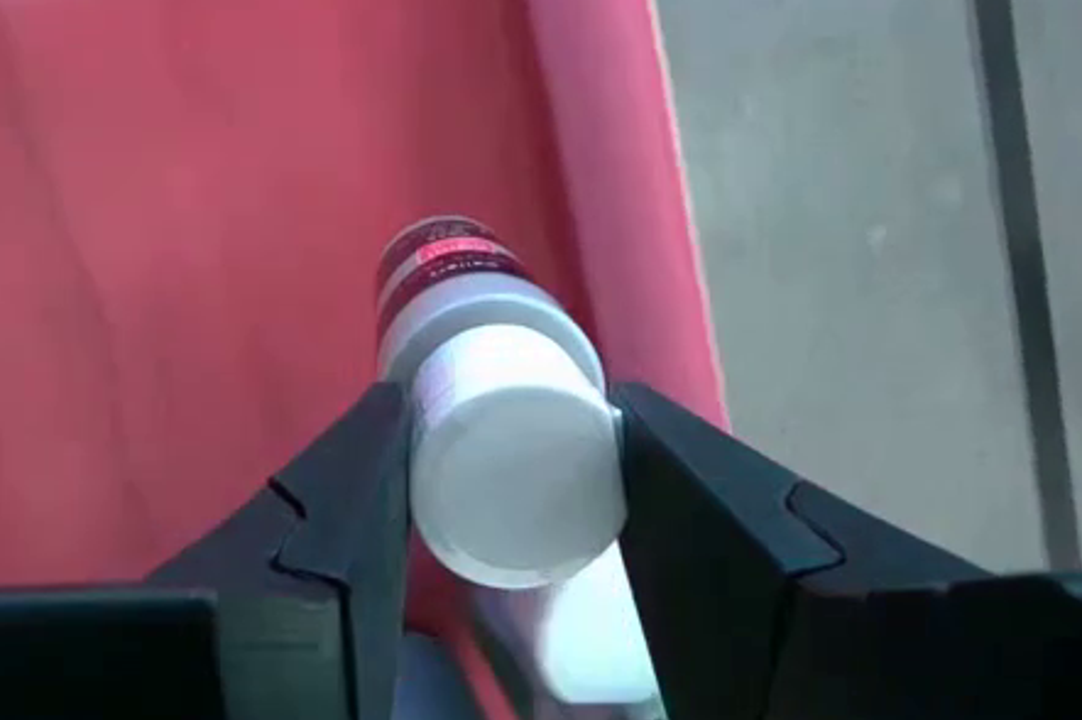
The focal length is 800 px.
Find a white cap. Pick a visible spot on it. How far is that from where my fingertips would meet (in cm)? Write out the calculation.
Where the fingertips would meet: pixel (528, 422), depth ≈ 10.9 cm
White cap: pixel (517, 488), depth ≈ 8.9 cm
Ahead = object depth − fingertip depth = 8.9 − 10.9 = -2.0 cm
Right of the fingertips ≈ -0.3 cm
Down from the fingertips ≈ 0.4 cm
Straight-line distance = √(ahead² + right² + down²) = √((-2.0)² + (-0.3)² + 0.4²) = 2.1 cm
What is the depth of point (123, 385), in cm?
20.6
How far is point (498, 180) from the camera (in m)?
0.23
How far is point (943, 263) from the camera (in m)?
1.31
